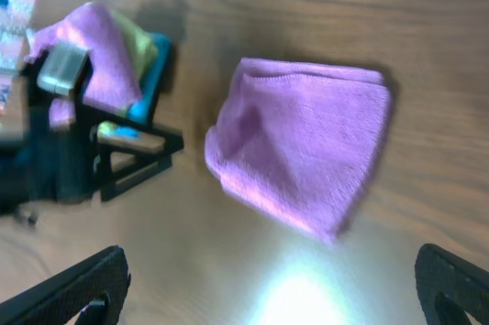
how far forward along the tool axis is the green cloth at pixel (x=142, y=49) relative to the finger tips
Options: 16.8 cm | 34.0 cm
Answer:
34.0 cm
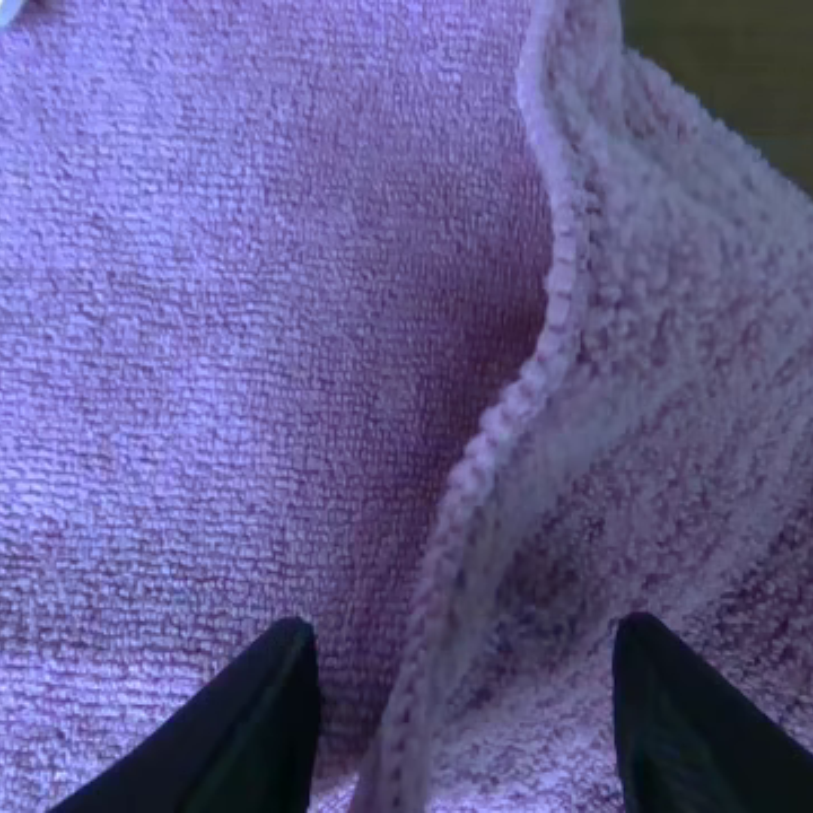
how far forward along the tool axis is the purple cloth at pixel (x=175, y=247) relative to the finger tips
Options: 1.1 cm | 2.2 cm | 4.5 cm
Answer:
4.5 cm
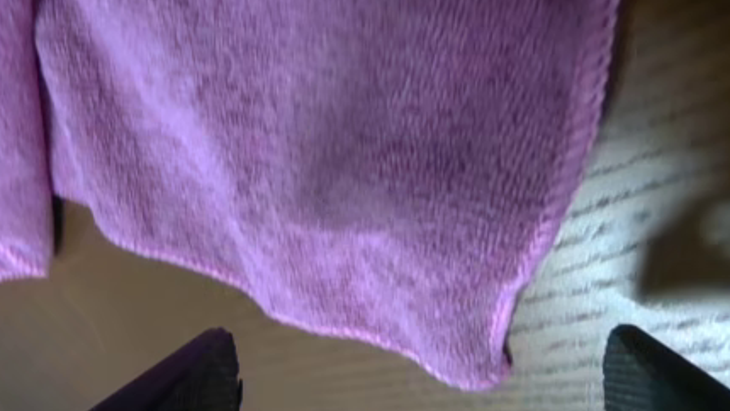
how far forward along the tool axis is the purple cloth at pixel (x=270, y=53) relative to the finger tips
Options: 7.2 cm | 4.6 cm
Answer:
4.6 cm
